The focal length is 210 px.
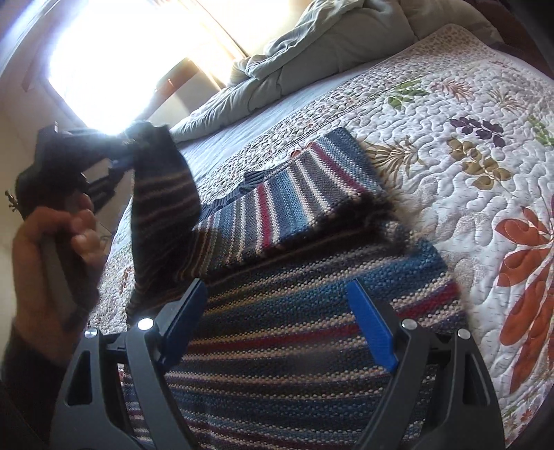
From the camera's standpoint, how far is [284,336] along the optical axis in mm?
172

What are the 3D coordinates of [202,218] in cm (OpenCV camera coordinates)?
(-15.7, -1.9, 41.6)

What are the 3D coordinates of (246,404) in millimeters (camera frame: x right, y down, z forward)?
(-31, 166, 147)

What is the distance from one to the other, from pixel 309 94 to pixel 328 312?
22.86 inches

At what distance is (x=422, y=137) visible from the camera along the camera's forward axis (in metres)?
0.22

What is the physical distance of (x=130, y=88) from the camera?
4.379 feet

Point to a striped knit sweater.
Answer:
(311,332)

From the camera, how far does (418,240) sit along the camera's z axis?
0.15 metres

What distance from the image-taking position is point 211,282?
0.27 m

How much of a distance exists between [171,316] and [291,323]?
0.413 ft

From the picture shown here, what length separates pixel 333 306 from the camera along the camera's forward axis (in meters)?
0.17

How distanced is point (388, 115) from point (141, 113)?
7.005 ft

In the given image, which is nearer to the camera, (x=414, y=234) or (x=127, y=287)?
(x=414, y=234)

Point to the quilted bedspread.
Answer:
[467,145]

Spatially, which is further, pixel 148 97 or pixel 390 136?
pixel 148 97

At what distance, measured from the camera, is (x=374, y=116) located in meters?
0.30

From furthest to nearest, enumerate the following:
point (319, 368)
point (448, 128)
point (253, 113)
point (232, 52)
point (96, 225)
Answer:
point (96, 225), point (232, 52), point (253, 113), point (448, 128), point (319, 368)

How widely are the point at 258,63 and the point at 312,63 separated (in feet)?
0.78

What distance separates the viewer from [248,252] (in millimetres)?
246

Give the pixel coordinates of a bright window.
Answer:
(114,58)

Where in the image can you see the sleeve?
[162, 215]
